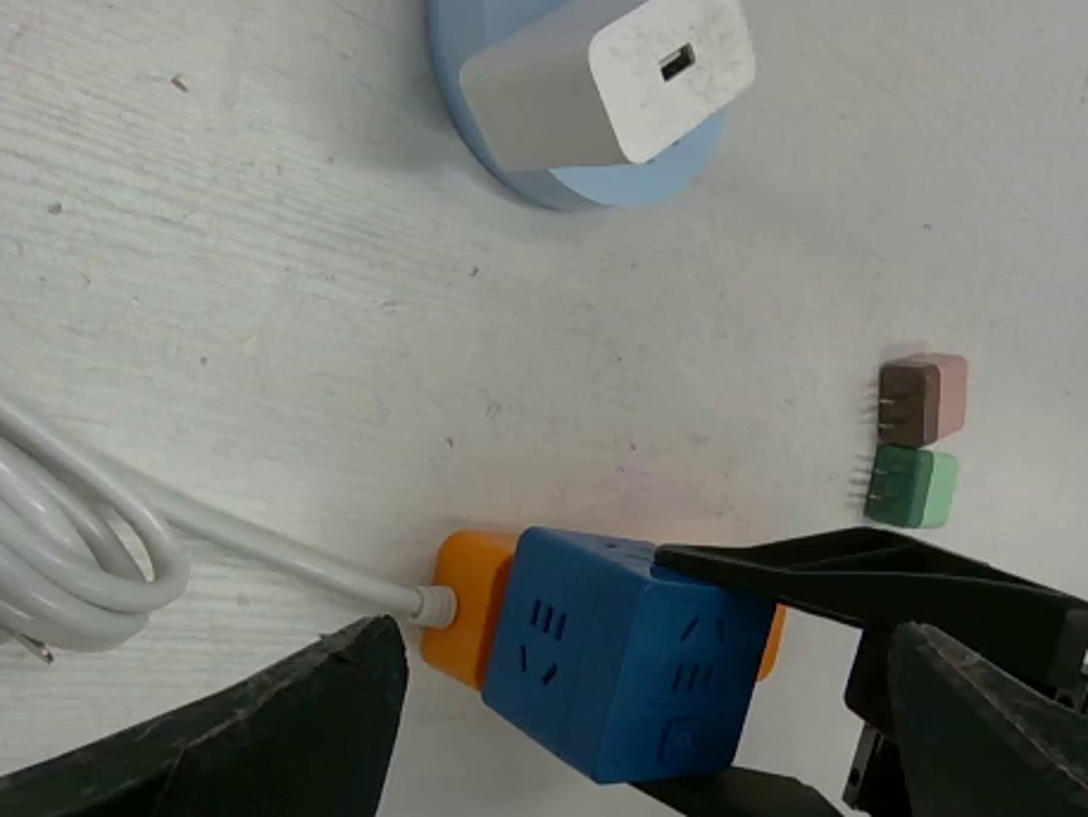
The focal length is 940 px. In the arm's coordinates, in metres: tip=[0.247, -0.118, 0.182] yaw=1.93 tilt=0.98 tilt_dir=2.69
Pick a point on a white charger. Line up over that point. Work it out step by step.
White charger: pixel (613, 65)
Spot straight below the gripper: (223, 488)
Offset right in the image ~ 0.066 m
Offset up in the image ~ 0.104 m
Image right, in the arm's axes = (cos(yaw), sin(yaw)) = (cos(1.93), sin(1.93)) = (-0.352, 0.936)
Image up, in the arm's axes = (-sin(yaw), cos(yaw)) = (-0.936, -0.352)
Move = offset right * image right + offset up * image up = 0.066 * (-0.352, 0.936) + 0.104 * (-0.936, -0.352) = (-0.121, 0.025) m
New position = tip + move = (0.247, -0.118) + (-0.121, 0.025) = (0.126, -0.093) m
Length of the move = sqrt((-0.121)**2 + 0.025**2) = 0.124 m
Lined up before moving (within 0.02 m)? 0.124 >= 0.02, so no
